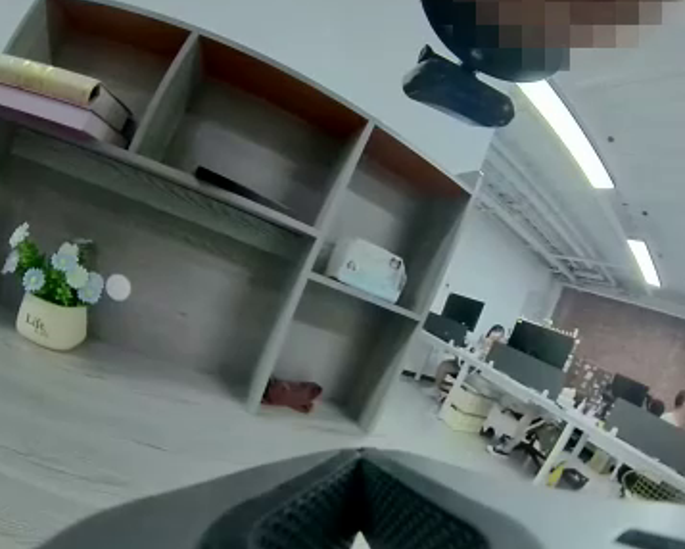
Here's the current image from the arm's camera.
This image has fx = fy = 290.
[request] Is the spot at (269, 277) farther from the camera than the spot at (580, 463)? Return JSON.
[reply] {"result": false}
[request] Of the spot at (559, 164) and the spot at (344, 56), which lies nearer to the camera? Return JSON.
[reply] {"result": "spot at (344, 56)"}
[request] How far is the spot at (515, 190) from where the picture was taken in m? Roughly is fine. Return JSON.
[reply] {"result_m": 3.5}
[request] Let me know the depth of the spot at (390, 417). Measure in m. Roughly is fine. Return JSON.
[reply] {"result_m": 2.4}
